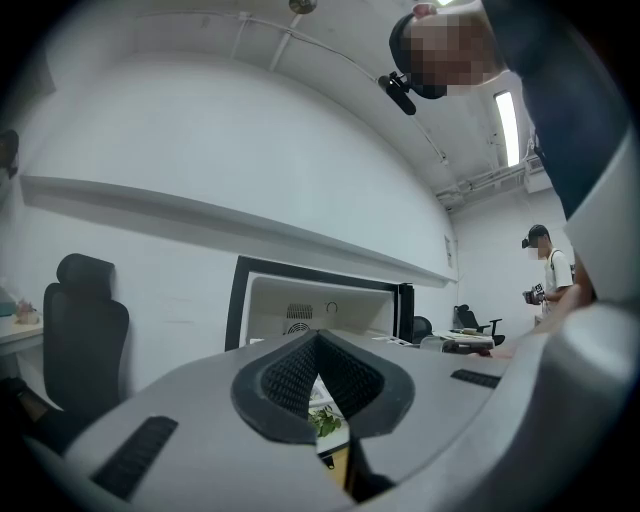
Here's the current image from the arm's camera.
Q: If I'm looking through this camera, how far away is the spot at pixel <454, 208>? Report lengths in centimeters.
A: About 264 centimetres.
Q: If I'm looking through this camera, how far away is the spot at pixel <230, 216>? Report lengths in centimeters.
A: About 64 centimetres.
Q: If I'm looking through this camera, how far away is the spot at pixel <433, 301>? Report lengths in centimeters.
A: About 170 centimetres.
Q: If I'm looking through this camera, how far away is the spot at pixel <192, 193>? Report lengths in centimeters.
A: About 50 centimetres.
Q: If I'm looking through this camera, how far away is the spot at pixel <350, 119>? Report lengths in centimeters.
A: About 128 centimetres.
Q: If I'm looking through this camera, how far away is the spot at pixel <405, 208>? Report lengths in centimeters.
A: About 144 centimetres.
